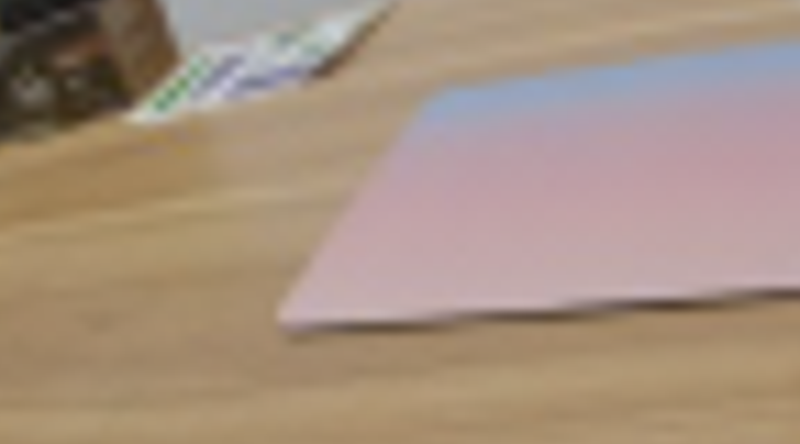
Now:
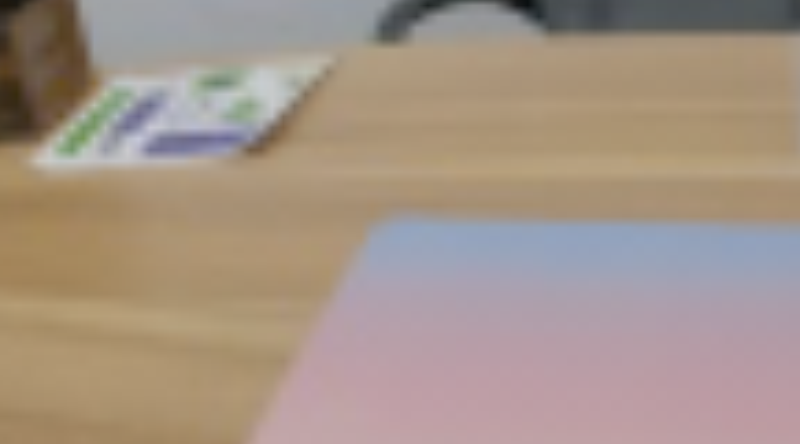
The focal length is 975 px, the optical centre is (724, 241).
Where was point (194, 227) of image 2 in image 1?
[272, 132]
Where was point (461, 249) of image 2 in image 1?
[498, 101]
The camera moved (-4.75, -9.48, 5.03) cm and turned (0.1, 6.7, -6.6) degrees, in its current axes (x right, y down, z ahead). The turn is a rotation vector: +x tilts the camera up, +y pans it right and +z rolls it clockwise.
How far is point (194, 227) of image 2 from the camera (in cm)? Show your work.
In image 1: (272, 132)
Lens distortion: too large to triangulate
Depth by eye ≈ 47.4 cm
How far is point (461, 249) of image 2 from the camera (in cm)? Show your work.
In image 1: (498, 101)
Lens distortion: small
Without the rotation = (498, 101) rotated by (-0.1, -6.7, 6.6) degrees = (393, 65)
Shift in y = 65 - 249 = -184 px
Pixels from centre = 65 - 241 = -176 px
Depth = (focal length · move down - pixels from centre · move ahead) / shift = (975 · (-9.48) - (-176) · 5.03) / (-184) = (-9243 - (-885.28)) / (-184) = -8357.72 / (-184) = 45.4 cm
